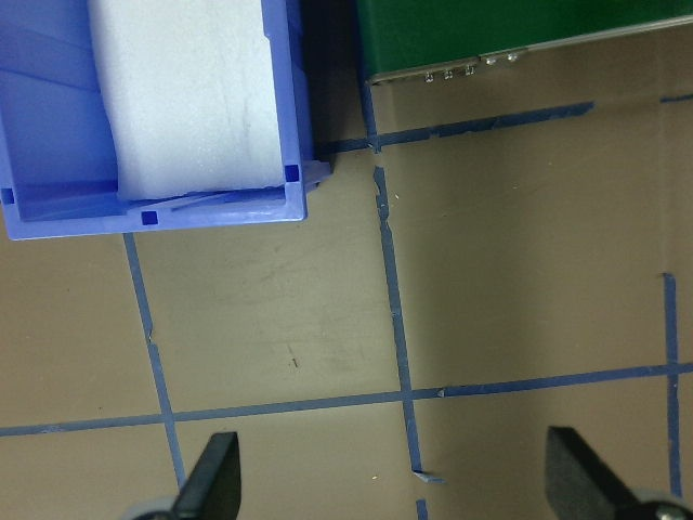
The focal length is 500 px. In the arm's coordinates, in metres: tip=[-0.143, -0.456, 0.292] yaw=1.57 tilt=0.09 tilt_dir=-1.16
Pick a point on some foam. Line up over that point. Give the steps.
Foam: at (184, 65)
Spot straight below the gripper: (391, 276)
Gap right in the image ≈ -0.160 m
Gap up in the image ≈ 0.179 m
Image right, in the arm's axes = (cos(yaw), sin(yaw)) = (cos(1.57), sin(1.57)) = (0.001, 1.000)
Image up, in the arm's axes = (-sin(yaw), cos(yaw)) = (-1.000, 0.001)
Move = gap right · image right + gap up · image up = -0.160 · (0.001, 1.000) + 0.179 · (-1.000, 0.001) = (-0.179, -0.160) m
Goal = tip + move = (-0.143, -0.456) + (-0.179, -0.160) = (-0.322, -0.616) m
Distance to move = √((-0.179)² + (-0.160)²) = 0.240 m
Lined up before moving (within 0.02 m)? 0.240 ≥ 0.02, so no
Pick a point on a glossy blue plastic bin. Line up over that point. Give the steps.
Glossy blue plastic bin: at (59, 170)
Spot straight below the gripper: (391, 276)
Gap right in the image ≈ -0.237 m
Gap up in the image ≈ 0.098 m
Image right, in the arm's axes = (cos(yaw), sin(yaw)) = (cos(1.57), sin(1.57)) = (0.001, 1.000)
Image up, in the arm's axes = (-sin(yaw), cos(yaw)) = (-1.000, 0.001)
Move = gap right · image right + gap up · image up = -0.237 · (0.001, 1.000) + 0.098 · (-1.000, 0.001) = (-0.098, -0.237) m
Goal = tip + move = (-0.143, -0.456) + (-0.098, -0.237) = (-0.241, -0.693) m
Distance to move = √((-0.098)² + (-0.237)²) = 0.256 m
Lined up before moving (within 0.02 m)? 0.256 ≥ 0.02, so no
